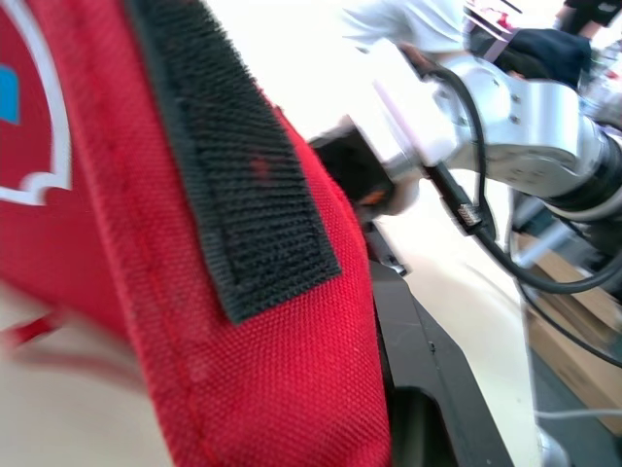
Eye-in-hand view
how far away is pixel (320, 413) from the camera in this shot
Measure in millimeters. approximately 55 mm
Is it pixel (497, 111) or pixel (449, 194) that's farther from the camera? pixel (497, 111)
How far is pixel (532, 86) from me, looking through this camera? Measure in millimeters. approximately 234 mm
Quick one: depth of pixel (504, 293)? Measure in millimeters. approximately 366 mm
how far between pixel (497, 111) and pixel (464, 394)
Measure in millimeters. approximately 206 mm
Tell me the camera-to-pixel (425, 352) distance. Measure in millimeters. approximately 66 mm
